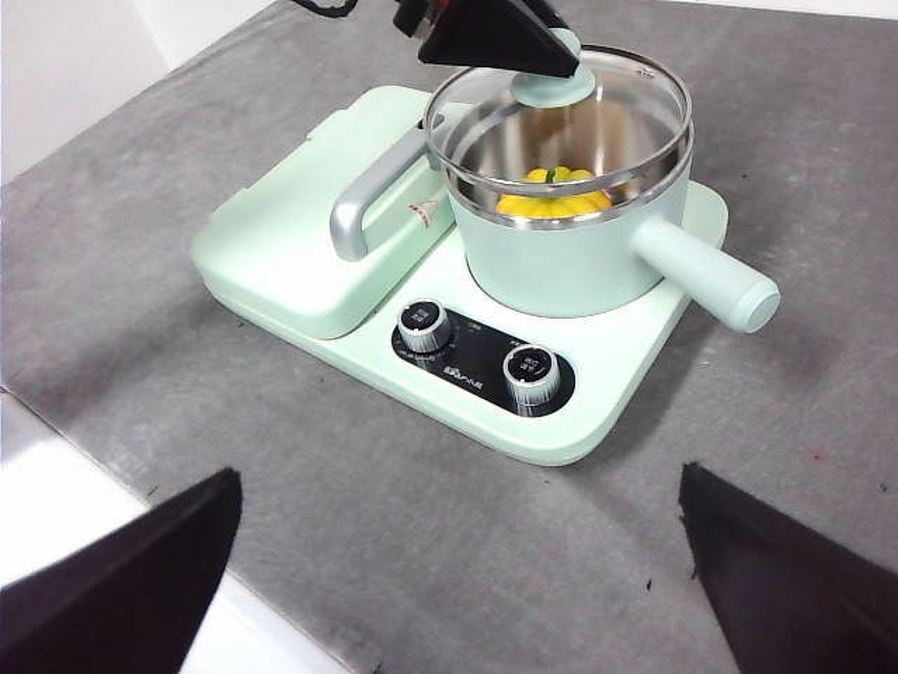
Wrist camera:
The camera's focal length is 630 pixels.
1. What's the horizontal offset of the pumpkin at [557, 204] from the tool tip in this view, in millimeters? No need to be exact.
right by 55 mm
2. What is the forward (approach-axis) distance from the jaw tips to the pumpkin at [557, 204], in millimeters? No need to be exact.
260 mm
